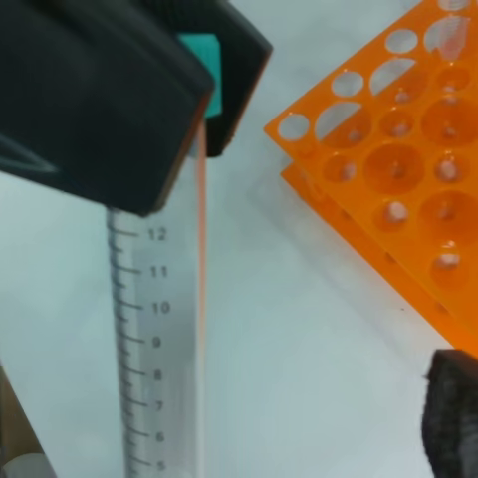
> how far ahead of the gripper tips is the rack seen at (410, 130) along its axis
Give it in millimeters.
It's 195 mm.
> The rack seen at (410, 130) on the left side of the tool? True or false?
False.
